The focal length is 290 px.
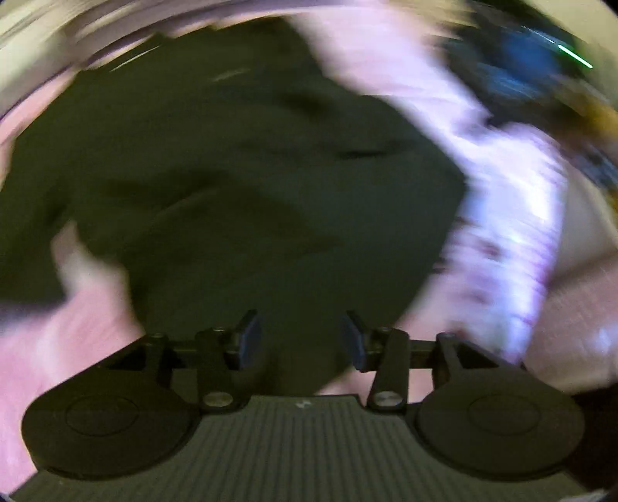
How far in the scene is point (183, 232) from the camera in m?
0.269

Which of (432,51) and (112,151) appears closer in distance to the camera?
(112,151)

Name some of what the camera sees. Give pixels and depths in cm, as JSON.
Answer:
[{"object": "pale patterned cloth", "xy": [502, 216], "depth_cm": 33.9}, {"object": "garment", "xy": [240, 185], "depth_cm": 29.6}]

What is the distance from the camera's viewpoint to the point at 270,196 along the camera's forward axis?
0.297 metres

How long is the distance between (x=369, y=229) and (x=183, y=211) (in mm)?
196

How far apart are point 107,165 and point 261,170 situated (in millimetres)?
192

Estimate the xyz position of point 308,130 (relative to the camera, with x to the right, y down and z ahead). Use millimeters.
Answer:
(4, -152, 339)

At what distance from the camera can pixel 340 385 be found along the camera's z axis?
23.6 cm

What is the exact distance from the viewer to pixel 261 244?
0.277 m

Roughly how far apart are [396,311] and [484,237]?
167 mm

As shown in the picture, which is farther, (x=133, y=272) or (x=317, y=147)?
(x=317, y=147)

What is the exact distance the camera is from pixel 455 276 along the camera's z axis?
0.967ft

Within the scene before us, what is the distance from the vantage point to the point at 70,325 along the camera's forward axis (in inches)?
8.10

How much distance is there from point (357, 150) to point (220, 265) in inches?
8.50

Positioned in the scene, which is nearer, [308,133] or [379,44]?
[308,133]

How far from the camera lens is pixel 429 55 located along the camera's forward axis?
1.661 feet

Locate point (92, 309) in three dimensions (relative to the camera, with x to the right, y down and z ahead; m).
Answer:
(-0.201, 0.055, 0.215)

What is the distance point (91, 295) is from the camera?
0.218 m
